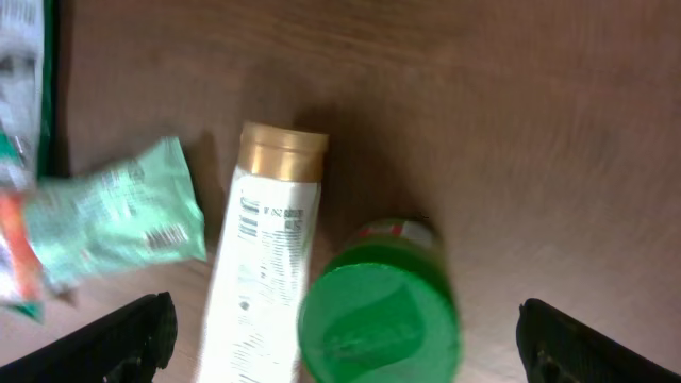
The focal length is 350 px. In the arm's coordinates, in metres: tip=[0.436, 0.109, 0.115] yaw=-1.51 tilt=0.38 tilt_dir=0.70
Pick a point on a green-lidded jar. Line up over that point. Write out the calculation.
Green-lidded jar: pixel (379, 336)
Spot straight below the gripper: (361, 268)
Error right in the picture ~ 0.007 m
Error up in the picture ~ -0.027 m
Picture right, in the arm's axes = (cos(yaw), sin(yaw)) = (cos(-1.51), sin(-1.51)) = (0.061, -0.998)
Picture up, in the arm's axes = (-sin(yaw), cos(yaw)) = (0.998, 0.061)
Move = error right * picture right + error up * picture up = 0.007 * (0.061, -0.998) + (-0.027) * (0.998, 0.061) = (-0.027, -0.009) m
Target = tip + move = (0.436, 0.109) + (-0.027, -0.009) = (0.409, 0.100) m
Length of the move = sqrt((-0.027)**2 + (-0.009)**2) = 0.028 m
Lined up to begin with (within 0.02 m)? 0.028 >= 0.02, so no
